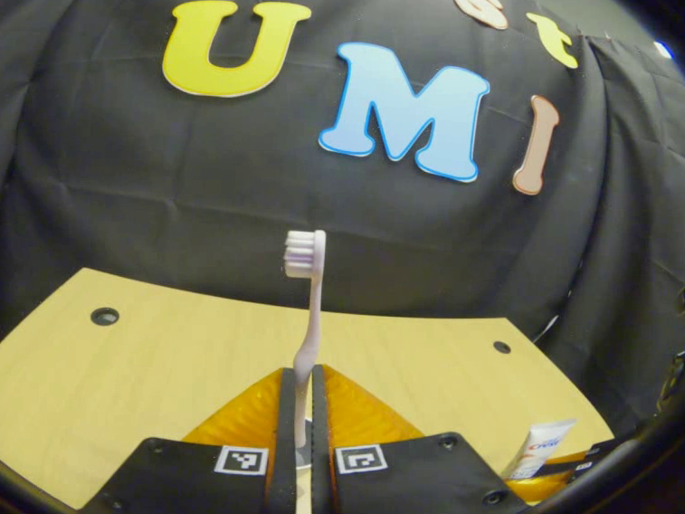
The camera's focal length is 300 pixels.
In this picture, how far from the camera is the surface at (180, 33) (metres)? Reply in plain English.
Roughly 0.378 metres.

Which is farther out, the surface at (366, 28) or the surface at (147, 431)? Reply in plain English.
Probably the surface at (366, 28).

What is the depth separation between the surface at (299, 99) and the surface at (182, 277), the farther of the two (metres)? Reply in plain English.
It's 0.090 metres farther away.

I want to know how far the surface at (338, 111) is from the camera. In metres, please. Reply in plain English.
That's 0.558 metres.

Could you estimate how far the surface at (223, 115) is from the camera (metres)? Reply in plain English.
Roughly 0.500 metres.

